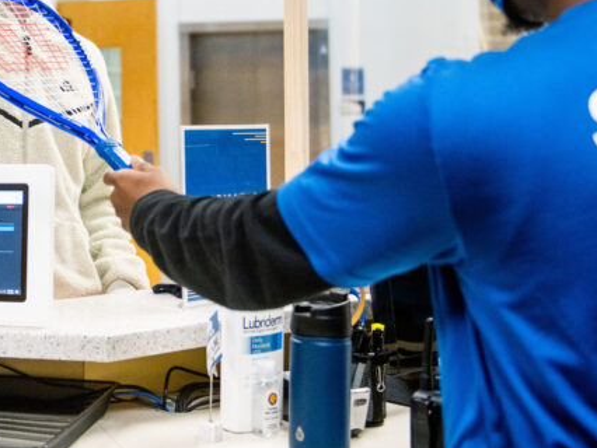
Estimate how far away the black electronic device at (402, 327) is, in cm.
163.0
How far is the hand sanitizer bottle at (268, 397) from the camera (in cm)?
141.6
